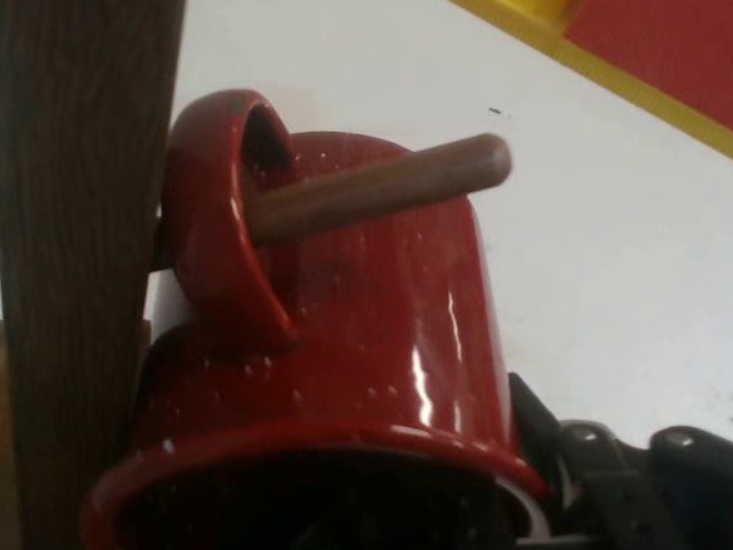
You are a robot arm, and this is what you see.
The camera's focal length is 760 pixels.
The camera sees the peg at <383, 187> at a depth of 125 mm.
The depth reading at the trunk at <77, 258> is 118 mm.
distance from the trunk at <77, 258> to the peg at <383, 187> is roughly 50 mm
